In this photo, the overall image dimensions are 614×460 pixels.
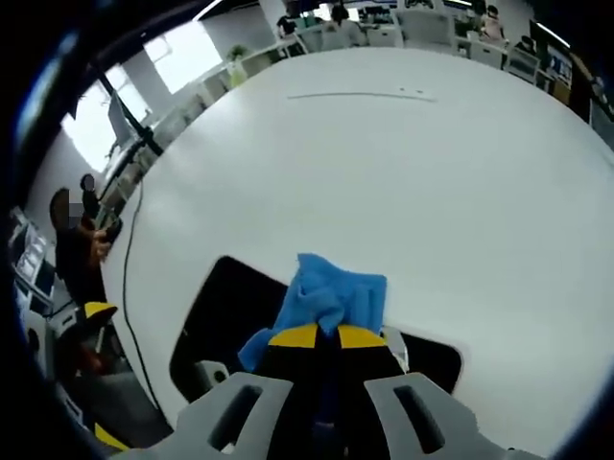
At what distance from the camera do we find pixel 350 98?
30.2 cm

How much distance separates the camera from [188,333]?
15.8cm

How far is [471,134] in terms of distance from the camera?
0.194 metres

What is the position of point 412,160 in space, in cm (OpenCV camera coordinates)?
(10.5, -8.1, 19.4)

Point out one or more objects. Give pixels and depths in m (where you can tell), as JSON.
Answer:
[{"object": "mirror", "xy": [216, 311]}, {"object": "worktop", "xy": [403, 163], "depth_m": 0.195}, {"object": "cleaning cloth", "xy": [331, 298], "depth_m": 0.112}]

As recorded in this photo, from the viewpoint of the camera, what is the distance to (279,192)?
0.220 metres

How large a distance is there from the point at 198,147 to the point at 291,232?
378mm

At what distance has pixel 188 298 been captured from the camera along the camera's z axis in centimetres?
18.3

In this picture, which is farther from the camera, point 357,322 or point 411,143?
point 411,143

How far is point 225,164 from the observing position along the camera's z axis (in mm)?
289

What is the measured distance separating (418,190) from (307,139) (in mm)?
166

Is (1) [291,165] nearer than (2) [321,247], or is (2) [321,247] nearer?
(2) [321,247]

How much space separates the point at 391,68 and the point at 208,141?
1.620 ft

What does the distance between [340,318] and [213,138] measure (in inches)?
17.66

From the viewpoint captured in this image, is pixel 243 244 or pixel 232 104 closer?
pixel 243 244

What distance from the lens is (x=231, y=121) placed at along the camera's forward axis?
1.301ft

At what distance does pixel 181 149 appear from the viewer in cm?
42.9

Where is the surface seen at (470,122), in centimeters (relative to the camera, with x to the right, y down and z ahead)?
(23.6, -17.2, 20.7)
